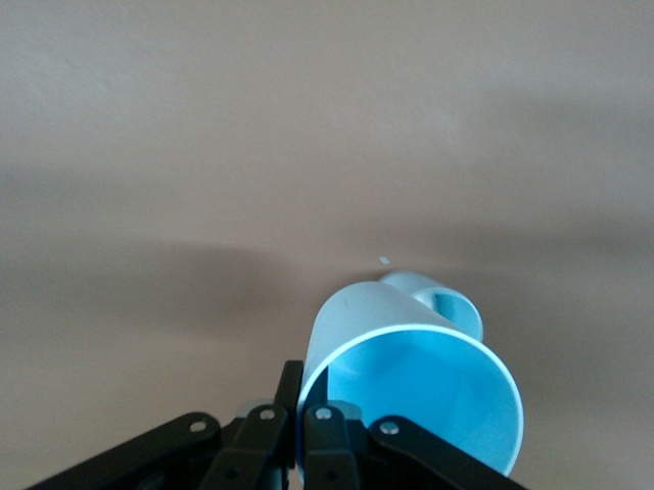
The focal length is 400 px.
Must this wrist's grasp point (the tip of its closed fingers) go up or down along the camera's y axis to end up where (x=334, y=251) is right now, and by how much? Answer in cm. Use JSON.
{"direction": "up", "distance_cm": 6.0}

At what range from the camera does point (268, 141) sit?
325 mm

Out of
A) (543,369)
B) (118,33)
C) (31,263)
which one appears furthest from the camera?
(543,369)

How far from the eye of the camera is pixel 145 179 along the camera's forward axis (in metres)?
0.321

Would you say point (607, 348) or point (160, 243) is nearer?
point (160, 243)

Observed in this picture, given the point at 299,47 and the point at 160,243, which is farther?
the point at 160,243

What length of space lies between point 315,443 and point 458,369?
8.7 cm

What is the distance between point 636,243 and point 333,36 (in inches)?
13.68

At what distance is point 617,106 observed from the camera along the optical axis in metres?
0.352

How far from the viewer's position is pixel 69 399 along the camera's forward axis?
14.11 inches

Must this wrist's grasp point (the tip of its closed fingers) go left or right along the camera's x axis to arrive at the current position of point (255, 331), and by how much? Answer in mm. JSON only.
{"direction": "left", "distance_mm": 58}

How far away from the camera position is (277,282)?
35.5 cm

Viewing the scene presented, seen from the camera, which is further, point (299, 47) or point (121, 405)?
point (121, 405)

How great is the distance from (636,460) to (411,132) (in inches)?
18.04

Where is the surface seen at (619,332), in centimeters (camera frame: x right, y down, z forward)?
(30.1, 8.6, 40.8)

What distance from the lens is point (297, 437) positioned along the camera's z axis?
13.1cm

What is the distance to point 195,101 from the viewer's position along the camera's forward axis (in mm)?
312

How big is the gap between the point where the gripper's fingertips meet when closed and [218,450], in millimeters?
60

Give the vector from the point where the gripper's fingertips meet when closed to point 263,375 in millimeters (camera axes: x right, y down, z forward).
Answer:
(-53, 57, 211)

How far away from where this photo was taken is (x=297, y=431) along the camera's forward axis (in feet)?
0.429

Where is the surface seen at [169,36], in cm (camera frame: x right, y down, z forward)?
(-12.3, -16.2, 29.9)

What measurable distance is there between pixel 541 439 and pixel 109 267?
0.470 m

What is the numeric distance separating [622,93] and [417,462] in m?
0.397

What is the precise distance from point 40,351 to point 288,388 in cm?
32.1

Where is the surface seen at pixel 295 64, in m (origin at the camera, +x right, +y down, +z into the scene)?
(-0.027, -0.147, 0.314)

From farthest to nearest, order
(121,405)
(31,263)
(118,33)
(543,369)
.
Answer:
(543,369) → (121,405) → (31,263) → (118,33)

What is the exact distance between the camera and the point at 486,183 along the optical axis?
0.355m
